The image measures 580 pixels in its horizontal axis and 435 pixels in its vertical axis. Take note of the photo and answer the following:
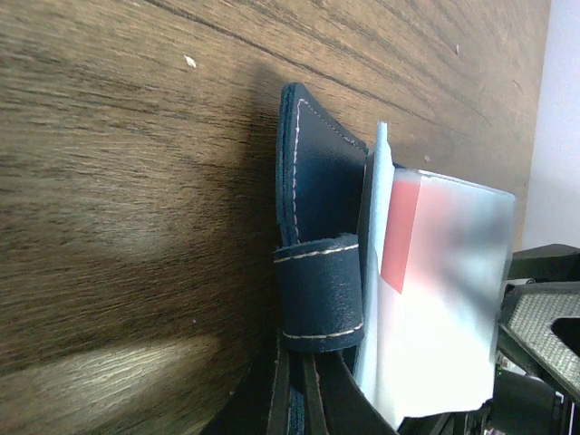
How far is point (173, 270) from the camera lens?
79 millimetres

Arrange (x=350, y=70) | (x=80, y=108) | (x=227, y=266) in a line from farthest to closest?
(x=350, y=70) → (x=227, y=266) → (x=80, y=108)

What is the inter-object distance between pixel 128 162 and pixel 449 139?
8.12 inches

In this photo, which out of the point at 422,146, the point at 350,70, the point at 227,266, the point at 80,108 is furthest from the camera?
the point at 422,146

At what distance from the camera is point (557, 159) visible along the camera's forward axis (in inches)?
22.47

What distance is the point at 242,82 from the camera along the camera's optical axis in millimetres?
88

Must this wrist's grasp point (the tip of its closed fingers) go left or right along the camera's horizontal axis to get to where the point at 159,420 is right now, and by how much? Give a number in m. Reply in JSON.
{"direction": "left", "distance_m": 0.031}

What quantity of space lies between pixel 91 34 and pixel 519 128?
19.28 inches

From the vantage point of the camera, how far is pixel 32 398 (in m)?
0.060

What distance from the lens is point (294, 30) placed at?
10.1cm

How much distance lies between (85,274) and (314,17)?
0.095 m

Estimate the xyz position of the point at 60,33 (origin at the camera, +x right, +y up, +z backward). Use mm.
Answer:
(-38, 31, -57)

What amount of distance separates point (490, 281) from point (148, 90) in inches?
5.77

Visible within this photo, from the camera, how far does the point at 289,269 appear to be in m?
0.075

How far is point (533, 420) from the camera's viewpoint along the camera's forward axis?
33.8 cm

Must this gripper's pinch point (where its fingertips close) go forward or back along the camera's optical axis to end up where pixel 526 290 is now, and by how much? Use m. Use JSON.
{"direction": "forward", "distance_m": 0.025}

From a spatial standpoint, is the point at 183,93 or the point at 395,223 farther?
the point at 395,223

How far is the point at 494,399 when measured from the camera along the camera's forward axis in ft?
1.181

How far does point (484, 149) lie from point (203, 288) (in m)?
0.292

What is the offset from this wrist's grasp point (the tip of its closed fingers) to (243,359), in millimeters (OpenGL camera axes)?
(-15, -4, -4)

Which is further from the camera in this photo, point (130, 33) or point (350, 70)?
point (350, 70)

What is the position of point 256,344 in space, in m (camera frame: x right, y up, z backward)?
(-0.011, -0.036, -0.103)

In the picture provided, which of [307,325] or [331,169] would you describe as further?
[331,169]

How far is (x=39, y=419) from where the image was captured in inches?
2.42

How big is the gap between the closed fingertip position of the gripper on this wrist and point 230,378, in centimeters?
2.0

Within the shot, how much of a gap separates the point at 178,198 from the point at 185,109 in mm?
20

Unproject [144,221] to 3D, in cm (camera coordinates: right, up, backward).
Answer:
(-3.0, 0.0, -7.2)
